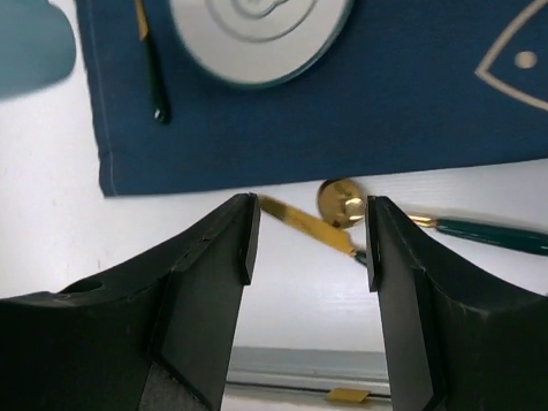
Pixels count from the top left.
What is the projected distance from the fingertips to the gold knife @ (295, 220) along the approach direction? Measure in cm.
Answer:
12.1 cm or so.
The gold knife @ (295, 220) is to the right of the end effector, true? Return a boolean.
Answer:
false
